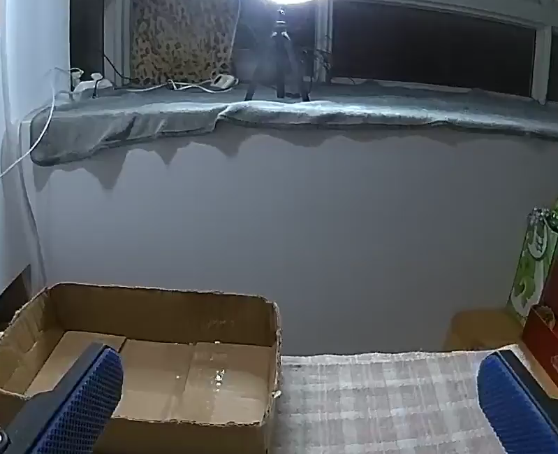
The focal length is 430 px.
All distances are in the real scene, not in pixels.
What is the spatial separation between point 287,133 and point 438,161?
29.0 centimetres

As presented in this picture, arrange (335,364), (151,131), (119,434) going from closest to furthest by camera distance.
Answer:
(119,434) < (335,364) < (151,131)

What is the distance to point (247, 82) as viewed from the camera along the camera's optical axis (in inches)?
45.60

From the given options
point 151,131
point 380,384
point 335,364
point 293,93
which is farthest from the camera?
point 293,93

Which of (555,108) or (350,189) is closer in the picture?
(350,189)

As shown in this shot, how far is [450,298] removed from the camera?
2.899 feet

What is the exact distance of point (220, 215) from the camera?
80.8 cm

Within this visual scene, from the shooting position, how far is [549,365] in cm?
67.8

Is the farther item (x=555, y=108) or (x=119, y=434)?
(x=555, y=108)

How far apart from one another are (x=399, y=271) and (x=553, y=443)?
81.4cm

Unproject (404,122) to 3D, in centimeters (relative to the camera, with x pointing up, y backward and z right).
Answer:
(19.1, -74.4, 22.6)

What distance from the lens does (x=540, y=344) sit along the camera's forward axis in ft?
2.346

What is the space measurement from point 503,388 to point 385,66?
147.3 centimetres

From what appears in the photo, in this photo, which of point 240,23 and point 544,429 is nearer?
point 544,429

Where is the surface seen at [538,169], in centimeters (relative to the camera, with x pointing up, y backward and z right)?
(11.9, -77.0, 53.4)

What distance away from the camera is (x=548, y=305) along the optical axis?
0.744 meters

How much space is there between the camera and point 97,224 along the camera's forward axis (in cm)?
81.8

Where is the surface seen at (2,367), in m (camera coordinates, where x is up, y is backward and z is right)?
(-0.127, -0.320, -0.254)

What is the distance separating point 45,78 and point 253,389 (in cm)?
86.9

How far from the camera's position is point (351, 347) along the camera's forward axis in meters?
0.921

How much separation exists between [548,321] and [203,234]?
70.7cm

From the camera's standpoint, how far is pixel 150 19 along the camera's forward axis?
1.269 metres

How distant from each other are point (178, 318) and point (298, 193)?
421 millimetres
